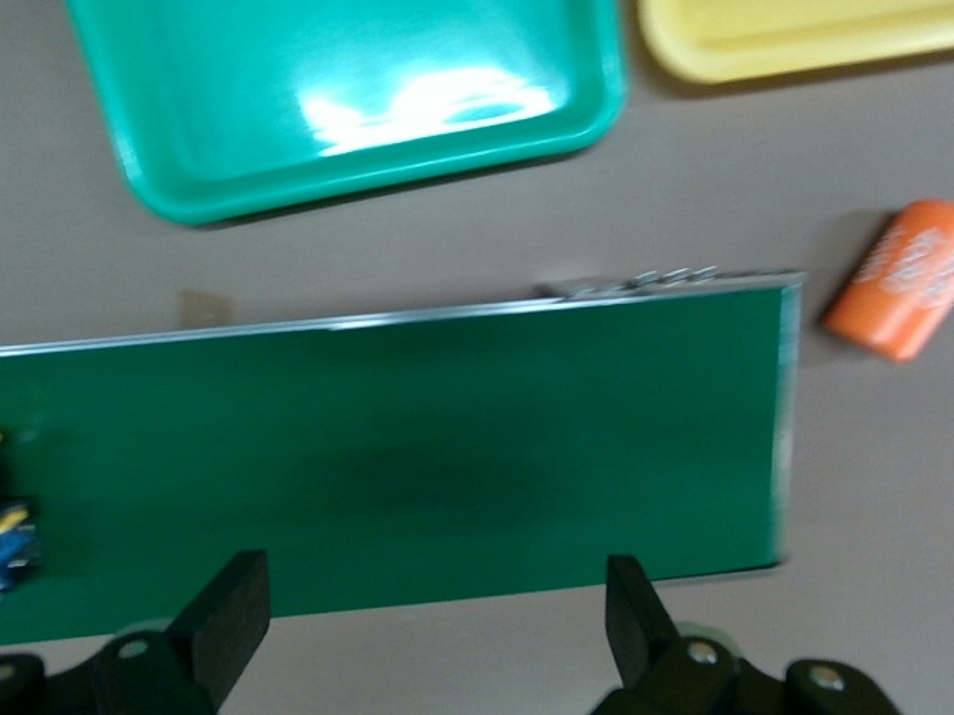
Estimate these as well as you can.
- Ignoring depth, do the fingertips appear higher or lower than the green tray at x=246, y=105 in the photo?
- In the photo, the fingertips appear lower than the green tray at x=246, y=105.
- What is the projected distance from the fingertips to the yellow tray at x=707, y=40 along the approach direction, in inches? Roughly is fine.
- The yellow tray at x=707, y=40: 6 inches.
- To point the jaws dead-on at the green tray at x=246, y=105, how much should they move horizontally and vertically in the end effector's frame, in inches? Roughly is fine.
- The sideways and vertical offset from the gripper's axis to the green tray at x=246, y=105 is 4 inches left and 7 inches up.
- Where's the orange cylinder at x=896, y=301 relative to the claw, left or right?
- From what I can see, right.
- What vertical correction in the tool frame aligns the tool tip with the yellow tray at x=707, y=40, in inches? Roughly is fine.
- For the arm to point straight at the yellow tray at x=707, y=40, its up/down shift in the gripper's own frame is 8 inches up.
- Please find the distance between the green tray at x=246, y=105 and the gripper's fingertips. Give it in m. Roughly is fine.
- 0.26 meters, roughly.
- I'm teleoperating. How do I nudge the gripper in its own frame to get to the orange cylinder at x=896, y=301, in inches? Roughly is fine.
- It's 10 inches right, 3 inches up and 6 inches forward in the gripper's frame.
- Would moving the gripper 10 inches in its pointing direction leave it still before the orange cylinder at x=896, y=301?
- No.
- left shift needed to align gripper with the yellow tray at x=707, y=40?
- No.
